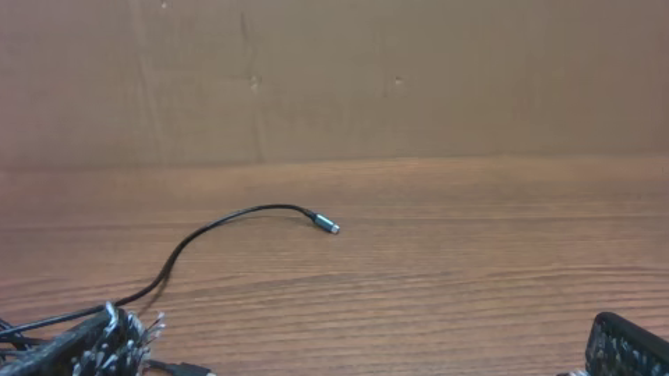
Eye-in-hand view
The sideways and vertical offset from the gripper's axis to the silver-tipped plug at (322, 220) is 5.2 centimeters to the left and 17.7 centimeters down.
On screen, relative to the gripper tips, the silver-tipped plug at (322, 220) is higher.
